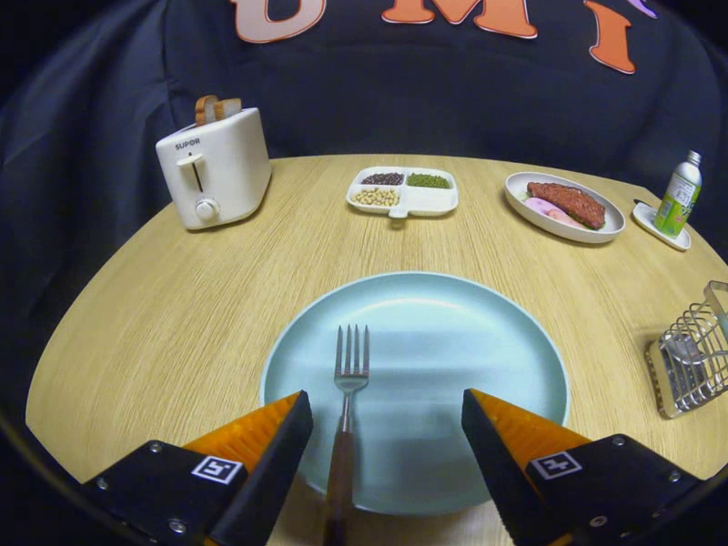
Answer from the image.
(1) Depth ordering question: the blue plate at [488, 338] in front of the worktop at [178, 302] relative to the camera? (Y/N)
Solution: Y
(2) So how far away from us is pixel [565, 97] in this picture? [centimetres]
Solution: 47.6 centimetres
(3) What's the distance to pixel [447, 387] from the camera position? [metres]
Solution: 0.182 metres
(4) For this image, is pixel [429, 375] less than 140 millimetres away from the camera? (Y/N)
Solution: N
